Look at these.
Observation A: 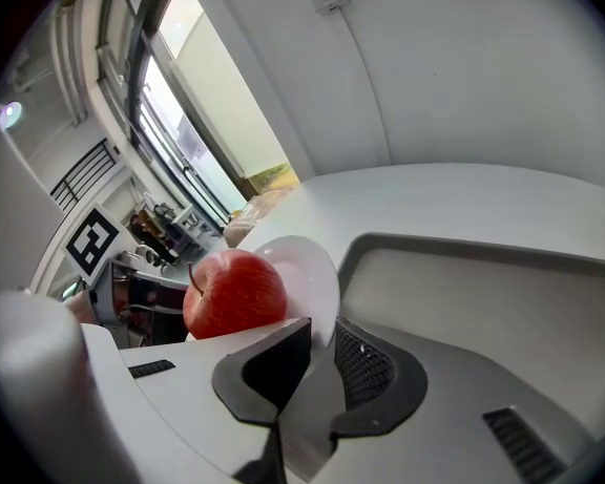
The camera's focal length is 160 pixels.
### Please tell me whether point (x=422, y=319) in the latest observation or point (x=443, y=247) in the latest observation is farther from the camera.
point (x=443, y=247) in the latest observation

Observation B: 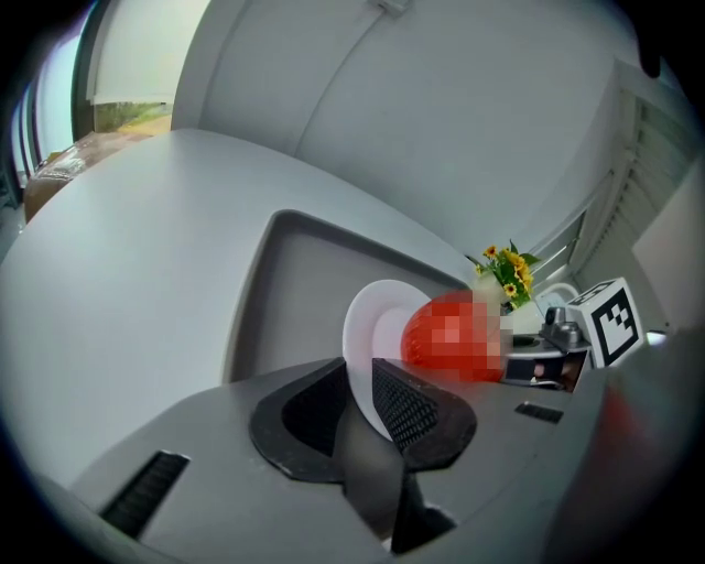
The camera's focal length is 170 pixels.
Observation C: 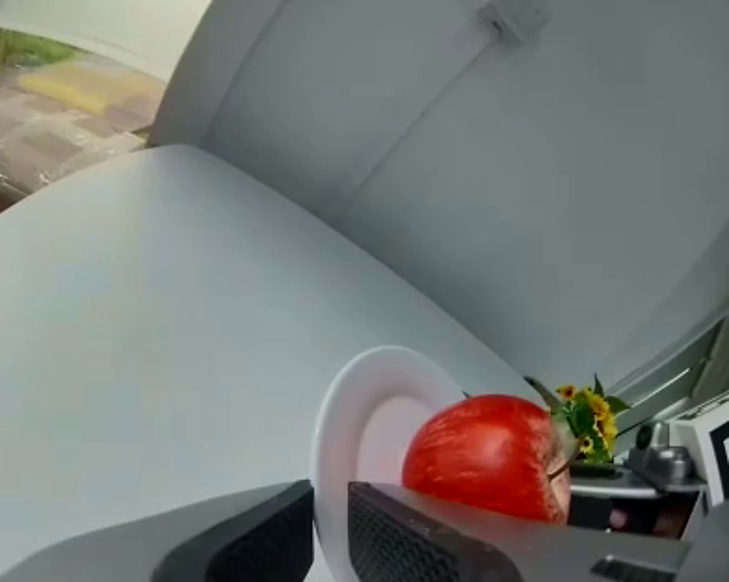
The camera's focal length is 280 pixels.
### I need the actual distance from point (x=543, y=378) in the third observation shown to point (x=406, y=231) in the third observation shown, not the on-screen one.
103.0 cm

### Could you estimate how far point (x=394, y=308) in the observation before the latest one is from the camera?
14.2 cm

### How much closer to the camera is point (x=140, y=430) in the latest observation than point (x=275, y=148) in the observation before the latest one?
25.2 cm

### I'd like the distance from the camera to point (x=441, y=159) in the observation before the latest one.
44.9 cm

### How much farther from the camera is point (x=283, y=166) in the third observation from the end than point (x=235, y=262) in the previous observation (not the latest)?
97.5 cm

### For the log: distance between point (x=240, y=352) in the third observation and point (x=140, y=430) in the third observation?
9.0 cm

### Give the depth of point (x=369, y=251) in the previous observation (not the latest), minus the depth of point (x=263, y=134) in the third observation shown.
-24.0 cm

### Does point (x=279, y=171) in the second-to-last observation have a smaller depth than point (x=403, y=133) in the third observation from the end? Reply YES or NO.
YES

